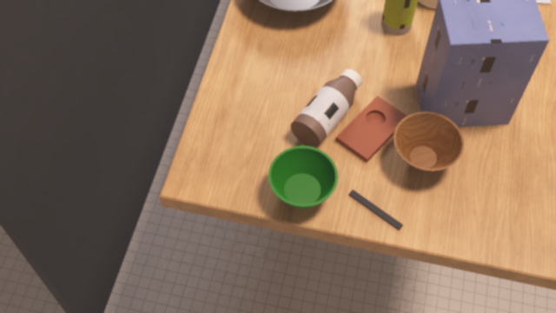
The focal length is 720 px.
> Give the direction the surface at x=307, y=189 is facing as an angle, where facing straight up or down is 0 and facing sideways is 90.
0 degrees
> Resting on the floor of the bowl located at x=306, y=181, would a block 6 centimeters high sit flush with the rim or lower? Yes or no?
no
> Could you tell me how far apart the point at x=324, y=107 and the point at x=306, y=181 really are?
10 centimeters
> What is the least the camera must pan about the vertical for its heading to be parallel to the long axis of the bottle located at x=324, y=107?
36 degrees
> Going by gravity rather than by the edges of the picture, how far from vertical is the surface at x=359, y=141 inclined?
90 degrees
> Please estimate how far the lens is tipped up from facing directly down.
31 degrees
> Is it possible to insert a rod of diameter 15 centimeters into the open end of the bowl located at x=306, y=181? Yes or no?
no
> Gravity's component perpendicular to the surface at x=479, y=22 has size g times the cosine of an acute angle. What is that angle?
0 degrees
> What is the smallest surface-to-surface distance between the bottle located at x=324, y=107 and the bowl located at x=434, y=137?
7 centimeters
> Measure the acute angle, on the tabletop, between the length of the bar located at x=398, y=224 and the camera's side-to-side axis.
40 degrees
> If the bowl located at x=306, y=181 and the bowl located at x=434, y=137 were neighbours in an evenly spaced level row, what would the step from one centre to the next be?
17 centimeters
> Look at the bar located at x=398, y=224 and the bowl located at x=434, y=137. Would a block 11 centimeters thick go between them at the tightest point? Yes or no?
no
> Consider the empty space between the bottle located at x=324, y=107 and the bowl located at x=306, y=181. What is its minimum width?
2 centimeters
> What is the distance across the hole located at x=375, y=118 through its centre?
3 centimeters
